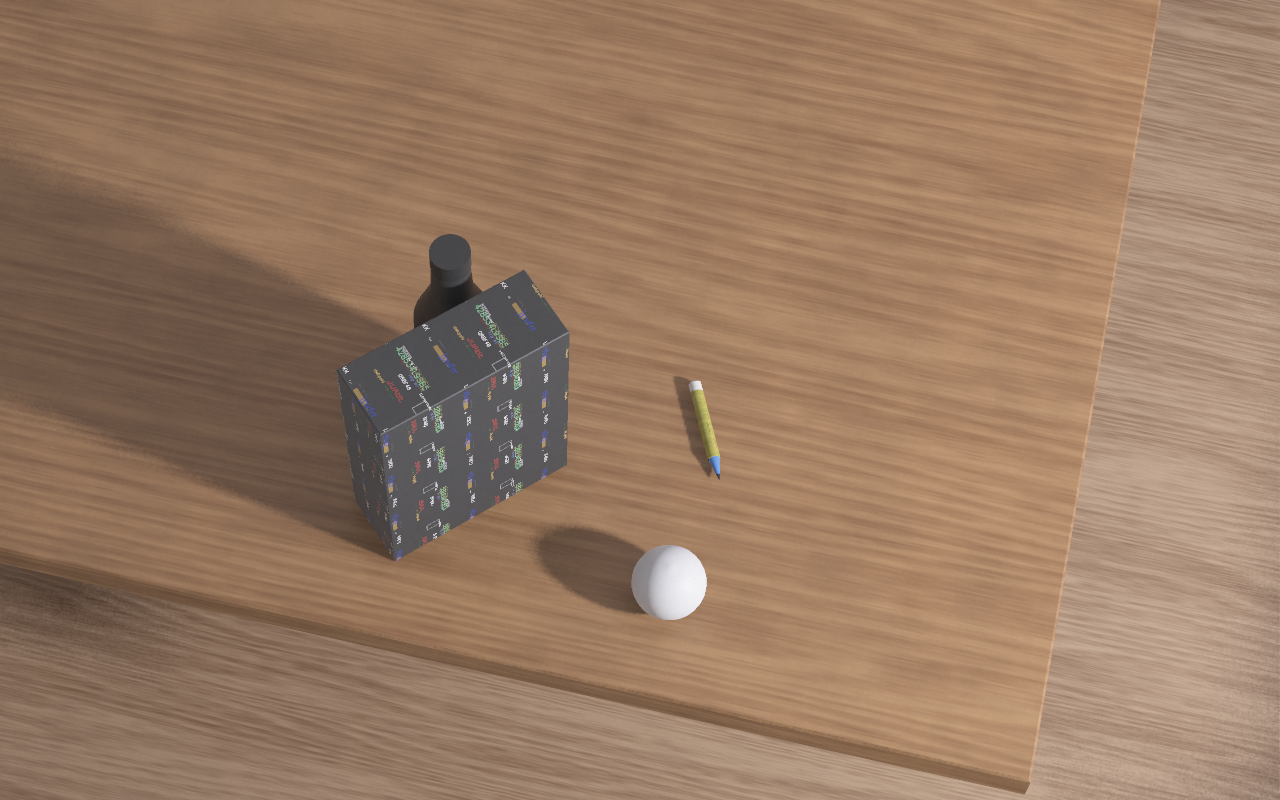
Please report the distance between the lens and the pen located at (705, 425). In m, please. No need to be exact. 2.1
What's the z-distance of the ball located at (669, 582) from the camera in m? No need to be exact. 2.0
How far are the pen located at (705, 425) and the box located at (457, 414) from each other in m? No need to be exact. 0.3
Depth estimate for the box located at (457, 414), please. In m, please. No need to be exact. 1.9
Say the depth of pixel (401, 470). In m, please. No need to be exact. 1.9
